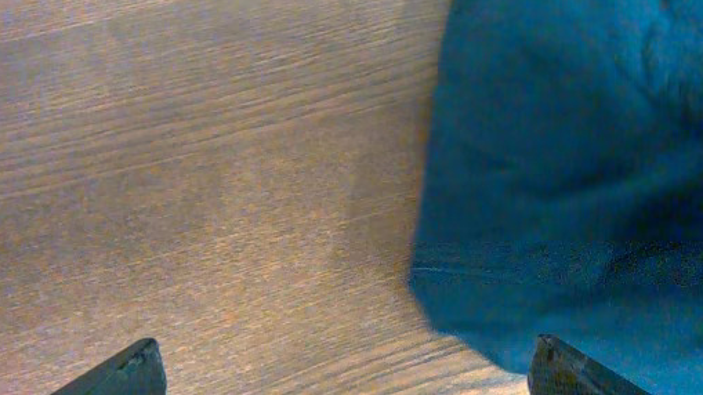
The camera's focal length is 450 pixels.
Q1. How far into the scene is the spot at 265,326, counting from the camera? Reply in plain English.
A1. Around 22.8 centimetres.

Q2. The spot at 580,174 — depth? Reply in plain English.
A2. 23.8 centimetres, roughly.

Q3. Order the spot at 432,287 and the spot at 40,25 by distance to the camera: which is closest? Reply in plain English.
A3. Going with the spot at 432,287.

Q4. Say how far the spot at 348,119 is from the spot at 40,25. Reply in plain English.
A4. About 20.6 centimetres apart.

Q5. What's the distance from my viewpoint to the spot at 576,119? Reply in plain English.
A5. About 24.7 centimetres.

